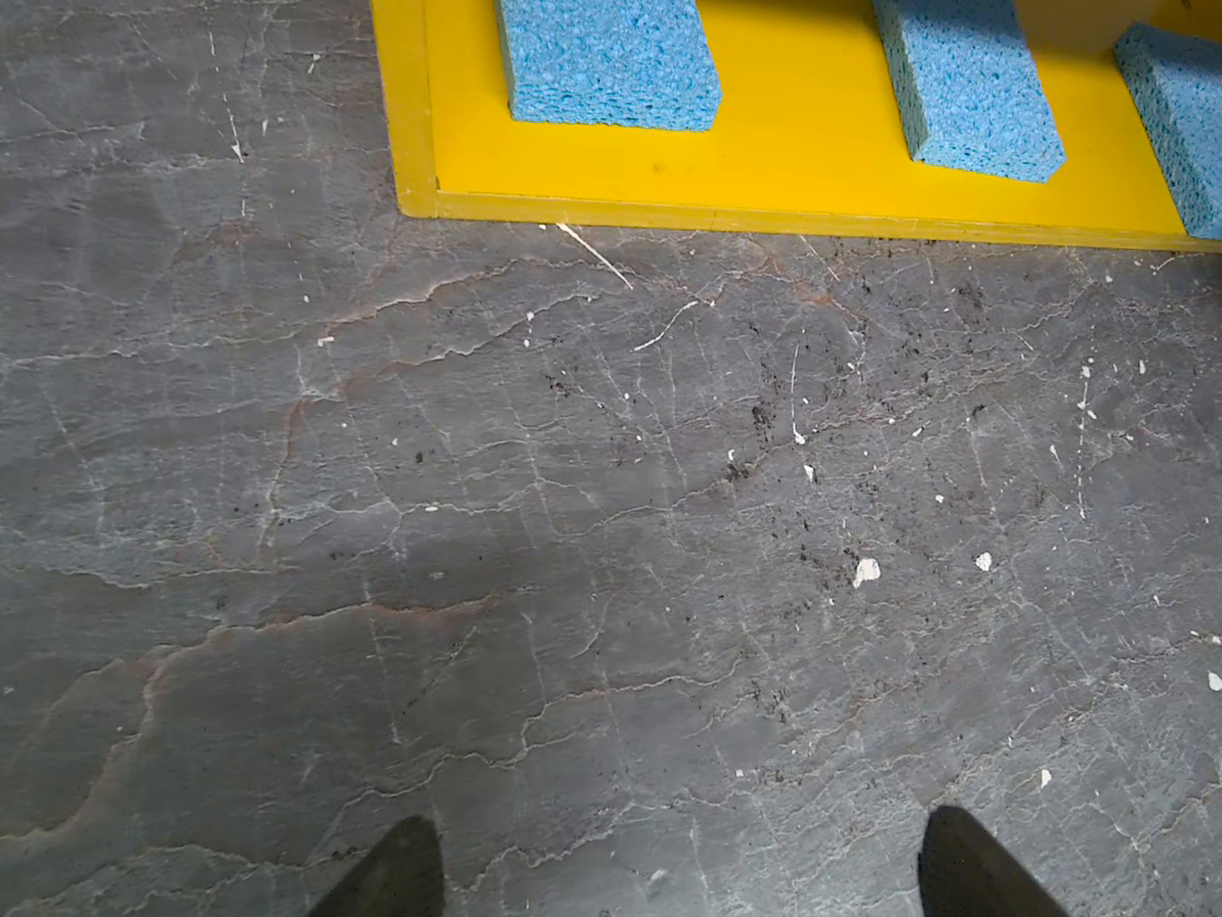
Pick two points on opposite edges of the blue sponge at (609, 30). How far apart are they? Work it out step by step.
Actual span ≈ 7.5 cm
Opposite edges: (502, 30), (703, 30)
Apparent span = 703 − 502 = 201 px
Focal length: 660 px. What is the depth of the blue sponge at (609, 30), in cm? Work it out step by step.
Depth = focal length × actual span / apparent span = 660 × 7.5 / 201 = 24.6 cm
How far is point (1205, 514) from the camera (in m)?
0.292
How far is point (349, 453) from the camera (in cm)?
19.2
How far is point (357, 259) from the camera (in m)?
0.210
